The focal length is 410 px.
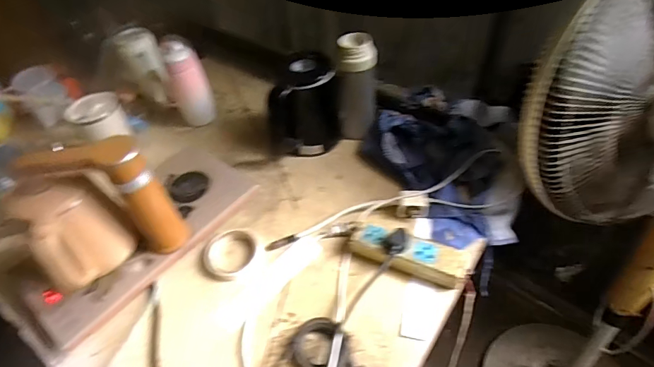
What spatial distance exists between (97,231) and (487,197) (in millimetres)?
618

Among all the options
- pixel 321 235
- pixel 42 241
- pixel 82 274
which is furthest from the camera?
pixel 321 235

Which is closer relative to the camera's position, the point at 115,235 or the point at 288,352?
the point at 288,352

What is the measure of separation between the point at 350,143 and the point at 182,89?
0.364 meters

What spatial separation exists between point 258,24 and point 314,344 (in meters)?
1.202

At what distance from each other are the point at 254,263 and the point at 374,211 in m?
0.218

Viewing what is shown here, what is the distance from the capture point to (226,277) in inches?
25.17

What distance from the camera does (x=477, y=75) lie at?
0.959 metres

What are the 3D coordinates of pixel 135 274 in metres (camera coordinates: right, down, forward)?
(-0.297, 0.141, 0.630)

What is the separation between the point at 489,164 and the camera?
2.406 feet

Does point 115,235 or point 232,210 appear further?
point 232,210

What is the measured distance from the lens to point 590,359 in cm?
93.3

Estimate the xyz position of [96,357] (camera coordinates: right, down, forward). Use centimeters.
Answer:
(-33.4, 25.2, 58.7)

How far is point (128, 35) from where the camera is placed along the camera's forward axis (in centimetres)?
85.6

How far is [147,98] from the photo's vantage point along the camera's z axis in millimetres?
946

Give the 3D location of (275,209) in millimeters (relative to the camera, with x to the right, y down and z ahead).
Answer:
(-93, 47, 738)

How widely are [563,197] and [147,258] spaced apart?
655mm

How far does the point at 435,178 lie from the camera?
0.725 metres

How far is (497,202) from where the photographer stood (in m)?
0.686

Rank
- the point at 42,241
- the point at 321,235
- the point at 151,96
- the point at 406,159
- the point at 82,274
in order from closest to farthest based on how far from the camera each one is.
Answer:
the point at 42,241, the point at 82,274, the point at 321,235, the point at 406,159, the point at 151,96

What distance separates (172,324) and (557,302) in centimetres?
106.4

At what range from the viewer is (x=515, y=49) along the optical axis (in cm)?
89.8

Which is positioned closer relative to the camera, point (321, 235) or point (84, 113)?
point (321, 235)
